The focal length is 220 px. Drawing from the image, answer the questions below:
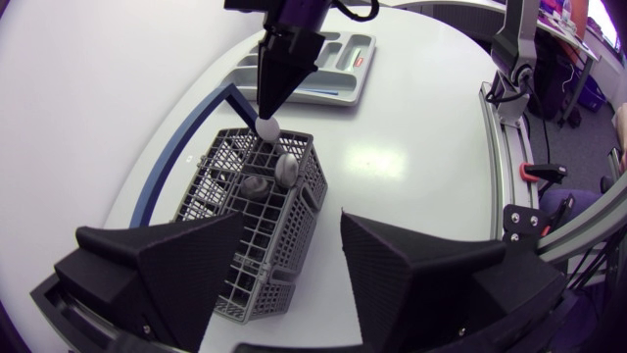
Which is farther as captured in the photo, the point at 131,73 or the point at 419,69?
the point at 131,73

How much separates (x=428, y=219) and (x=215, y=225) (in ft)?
0.969

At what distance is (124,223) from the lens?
1.422 ft

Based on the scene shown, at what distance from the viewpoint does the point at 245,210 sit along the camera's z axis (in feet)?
0.728

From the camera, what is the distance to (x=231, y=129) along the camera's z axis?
299 mm

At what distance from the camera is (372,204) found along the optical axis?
1.025 feet

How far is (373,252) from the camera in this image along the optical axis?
0.207 ft

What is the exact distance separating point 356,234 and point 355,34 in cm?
59.4

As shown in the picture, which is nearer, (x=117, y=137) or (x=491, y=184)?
(x=491, y=184)

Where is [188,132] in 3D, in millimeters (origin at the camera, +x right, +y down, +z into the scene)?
(-98, -23, 170)

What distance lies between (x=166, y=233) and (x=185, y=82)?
0.822 metres

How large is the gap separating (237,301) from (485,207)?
35.6 centimetres

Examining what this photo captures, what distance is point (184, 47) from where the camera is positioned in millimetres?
654

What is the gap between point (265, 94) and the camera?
7.77 inches

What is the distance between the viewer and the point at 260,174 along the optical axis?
250 mm

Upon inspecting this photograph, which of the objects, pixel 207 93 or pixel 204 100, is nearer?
pixel 204 100

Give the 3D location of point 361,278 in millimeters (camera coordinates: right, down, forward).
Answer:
(22, 45, 73)

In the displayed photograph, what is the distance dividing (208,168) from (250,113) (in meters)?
0.096

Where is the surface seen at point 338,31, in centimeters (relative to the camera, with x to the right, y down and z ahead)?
(9.6, -35.9, 54.5)

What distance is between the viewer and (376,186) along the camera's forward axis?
32.6 centimetres

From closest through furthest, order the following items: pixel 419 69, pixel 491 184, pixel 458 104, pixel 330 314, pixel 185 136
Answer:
pixel 185 136 → pixel 330 314 → pixel 491 184 → pixel 458 104 → pixel 419 69

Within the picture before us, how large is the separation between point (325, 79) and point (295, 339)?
0.491m

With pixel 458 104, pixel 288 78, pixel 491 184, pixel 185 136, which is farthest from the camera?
pixel 458 104
